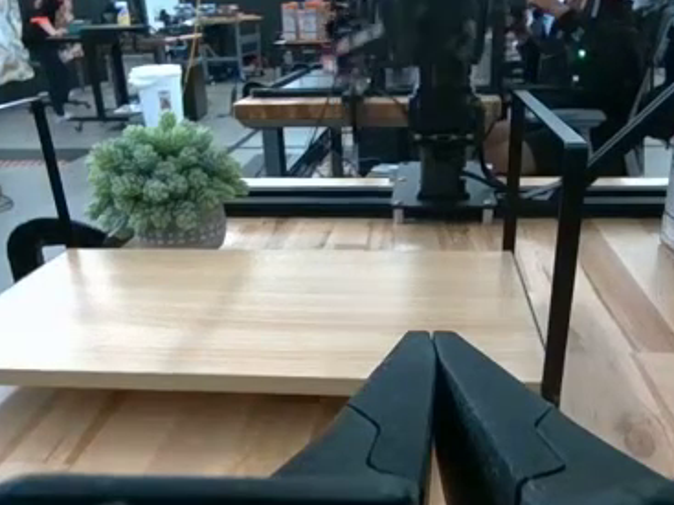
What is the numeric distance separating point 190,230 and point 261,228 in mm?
148

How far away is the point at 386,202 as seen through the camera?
2.450 feet

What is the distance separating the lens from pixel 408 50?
53.2 cm

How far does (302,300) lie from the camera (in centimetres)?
44.2

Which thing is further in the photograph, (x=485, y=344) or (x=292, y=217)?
(x=292, y=217)

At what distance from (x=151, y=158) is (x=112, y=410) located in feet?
0.834

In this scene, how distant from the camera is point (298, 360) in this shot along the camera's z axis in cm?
36.6

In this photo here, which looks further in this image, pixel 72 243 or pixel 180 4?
pixel 180 4

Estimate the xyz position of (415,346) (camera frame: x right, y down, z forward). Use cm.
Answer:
(1.3, 1.5, 9.7)

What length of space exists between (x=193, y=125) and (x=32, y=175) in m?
4.117

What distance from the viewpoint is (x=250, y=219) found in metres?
0.763

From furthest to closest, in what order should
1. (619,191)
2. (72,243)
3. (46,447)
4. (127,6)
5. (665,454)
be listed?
(127,6)
(619,191)
(72,243)
(46,447)
(665,454)

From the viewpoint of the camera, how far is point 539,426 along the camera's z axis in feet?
0.219

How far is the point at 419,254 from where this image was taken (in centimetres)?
50.7

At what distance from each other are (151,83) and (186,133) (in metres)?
4.415

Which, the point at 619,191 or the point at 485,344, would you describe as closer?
the point at 485,344

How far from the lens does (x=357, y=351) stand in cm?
37.1

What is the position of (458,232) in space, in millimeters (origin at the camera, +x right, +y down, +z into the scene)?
(141, -23, 680)

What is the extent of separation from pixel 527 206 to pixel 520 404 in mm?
666

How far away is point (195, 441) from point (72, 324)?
0.128m

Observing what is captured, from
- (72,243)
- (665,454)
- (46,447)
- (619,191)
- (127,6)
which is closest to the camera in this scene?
(665,454)

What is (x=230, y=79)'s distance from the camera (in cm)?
503.9

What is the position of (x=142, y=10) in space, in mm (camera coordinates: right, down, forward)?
(-1426, -1788, 4494)
